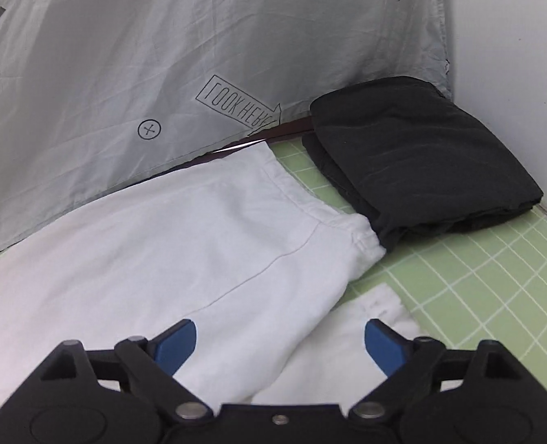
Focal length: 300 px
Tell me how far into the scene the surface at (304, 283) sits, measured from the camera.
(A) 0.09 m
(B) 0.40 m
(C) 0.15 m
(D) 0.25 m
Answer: (D) 0.25 m
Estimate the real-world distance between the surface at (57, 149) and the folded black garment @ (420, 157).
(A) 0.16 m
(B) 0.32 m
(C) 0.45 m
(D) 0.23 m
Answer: (C) 0.45 m
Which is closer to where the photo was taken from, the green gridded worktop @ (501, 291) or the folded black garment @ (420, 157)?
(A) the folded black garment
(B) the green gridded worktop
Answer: (B) the green gridded worktop
